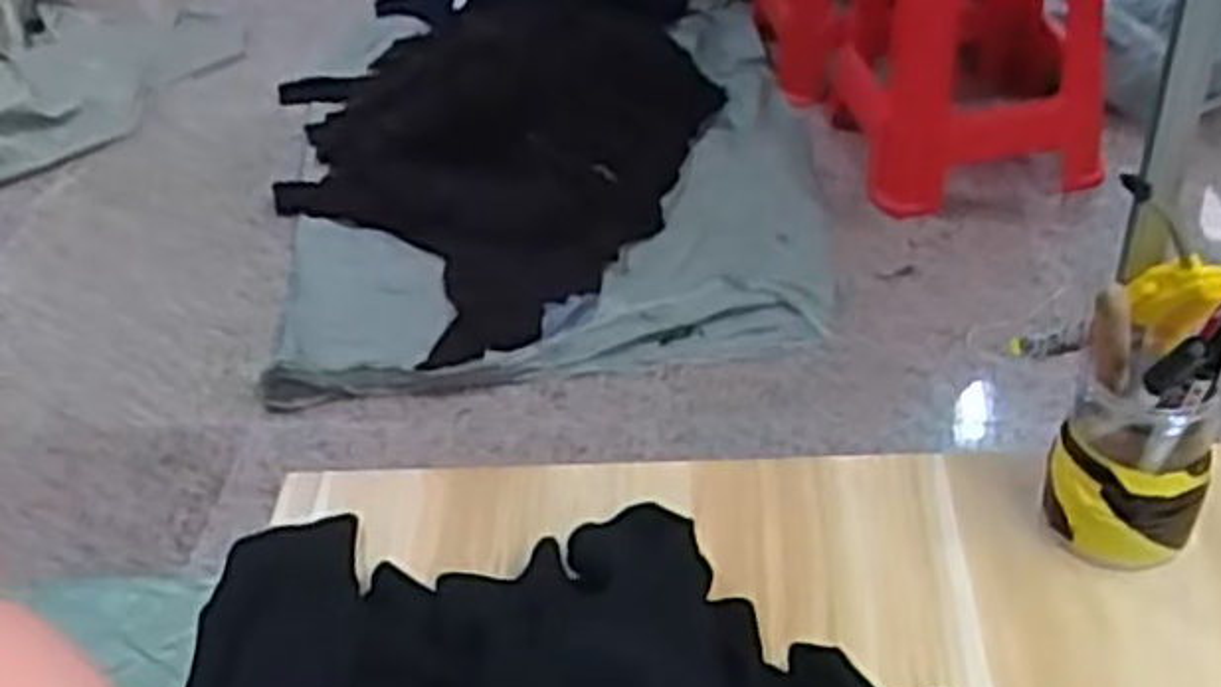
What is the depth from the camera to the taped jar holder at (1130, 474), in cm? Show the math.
Opposite edges: (1089, 379), (1091, 562)
Actual size across the line of sight: about 10.1 cm
Apparent size = sqrt((1091 - 1089)^2 + (562 - 379)^2) = 183 px
Focal length: about 1280 px
Depth = focal length * actual size / apparent size = 1280 * 10.1 / 183 = 70.6 cm
